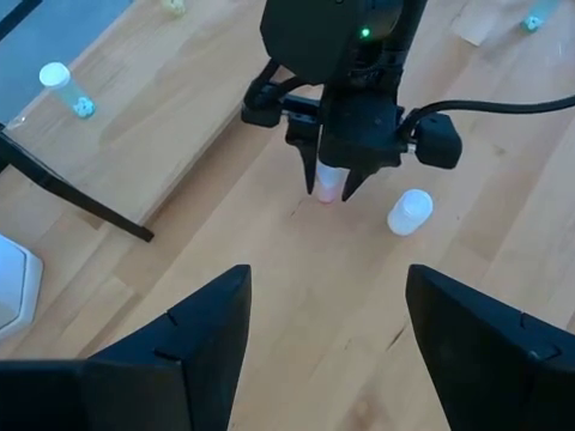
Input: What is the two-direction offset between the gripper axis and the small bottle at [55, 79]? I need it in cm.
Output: 24.0 to the left, 5.6 up
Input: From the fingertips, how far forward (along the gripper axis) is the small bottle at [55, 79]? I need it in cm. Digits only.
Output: 29.7
